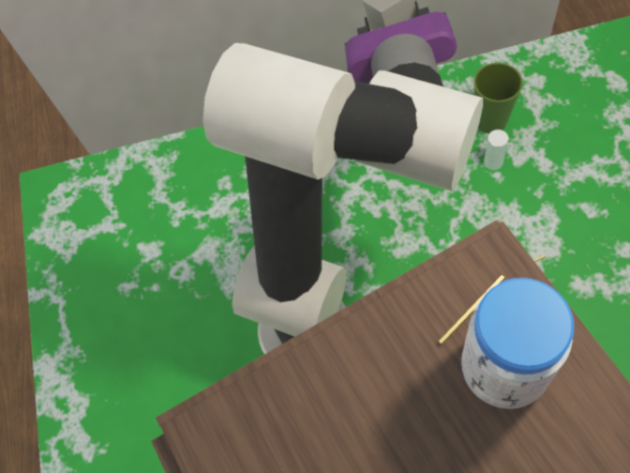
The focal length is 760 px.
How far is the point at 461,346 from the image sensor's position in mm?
548

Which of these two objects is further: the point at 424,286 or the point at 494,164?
the point at 494,164

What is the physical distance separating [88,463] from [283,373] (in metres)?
0.61

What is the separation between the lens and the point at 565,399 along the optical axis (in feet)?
1.72

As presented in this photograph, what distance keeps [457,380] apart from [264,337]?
1.816ft

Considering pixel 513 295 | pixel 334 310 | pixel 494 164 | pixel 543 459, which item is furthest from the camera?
pixel 494 164

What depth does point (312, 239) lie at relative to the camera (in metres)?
0.82

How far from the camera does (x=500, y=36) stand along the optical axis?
1.75 meters

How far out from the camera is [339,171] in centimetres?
120.5

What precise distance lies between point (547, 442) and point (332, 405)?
0.15 meters

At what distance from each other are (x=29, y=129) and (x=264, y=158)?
2.02 metres

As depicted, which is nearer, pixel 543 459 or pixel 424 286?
pixel 543 459

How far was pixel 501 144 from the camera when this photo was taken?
111.5 cm

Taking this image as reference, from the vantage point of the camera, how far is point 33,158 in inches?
95.96

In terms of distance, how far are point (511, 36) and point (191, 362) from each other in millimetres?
1124

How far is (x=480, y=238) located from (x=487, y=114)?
0.61 metres

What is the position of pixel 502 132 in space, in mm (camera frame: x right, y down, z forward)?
(280, -154, 1123)

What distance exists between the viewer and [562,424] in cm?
51.7

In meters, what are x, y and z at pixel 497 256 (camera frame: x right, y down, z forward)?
(0.139, 0.015, 0.575)

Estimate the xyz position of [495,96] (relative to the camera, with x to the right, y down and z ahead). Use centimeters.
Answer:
(28.6, -22.2, 119.5)

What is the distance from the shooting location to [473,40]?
174.1 centimetres

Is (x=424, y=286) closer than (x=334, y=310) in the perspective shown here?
Yes

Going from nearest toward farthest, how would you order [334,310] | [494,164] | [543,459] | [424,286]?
1. [543,459]
2. [424,286]
3. [334,310]
4. [494,164]
